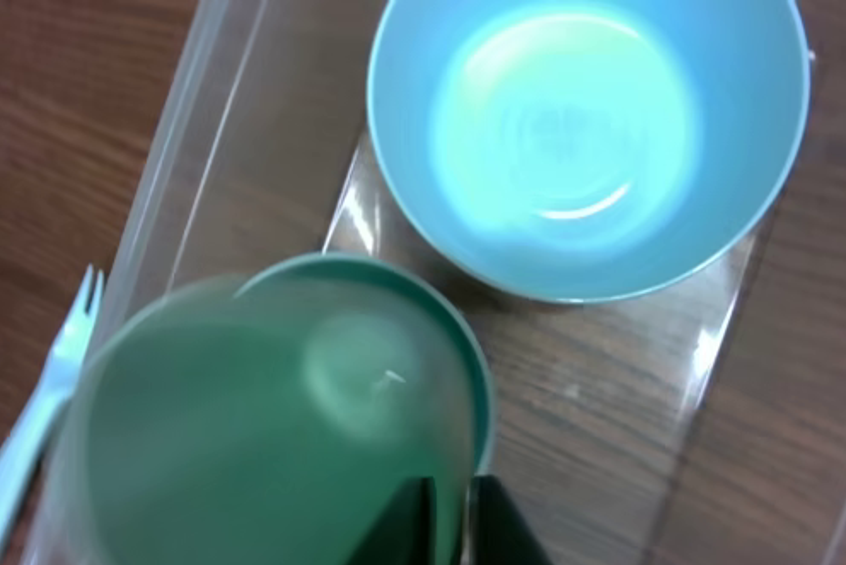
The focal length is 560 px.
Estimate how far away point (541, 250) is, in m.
0.19
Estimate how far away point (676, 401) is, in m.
0.21
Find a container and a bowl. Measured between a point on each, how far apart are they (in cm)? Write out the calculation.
Container: at (737, 408), depth ≈ 21.1 cm
Bowl: at (589, 122), depth ≈ 19.4 cm
Difference across the image ≈ 12.1 cm
Depth difference = 21.1 - 19.4 = 1.7 cm
Total distance = sqrt(difference across the image^2 + depth difference^2) = sqrt(12.1^2 + 1.7^2) = 12.2 cm
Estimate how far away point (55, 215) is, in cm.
24.1
